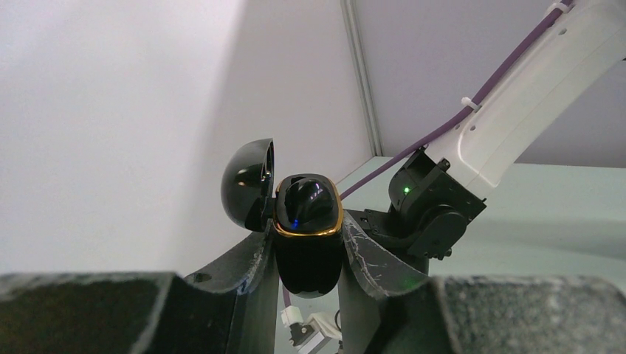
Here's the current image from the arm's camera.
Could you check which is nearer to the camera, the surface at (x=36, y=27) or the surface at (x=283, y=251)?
the surface at (x=283, y=251)

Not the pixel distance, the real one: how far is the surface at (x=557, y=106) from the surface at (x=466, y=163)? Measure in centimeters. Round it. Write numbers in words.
eight centimetres

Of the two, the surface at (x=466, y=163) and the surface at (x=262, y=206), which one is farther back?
the surface at (x=466, y=163)

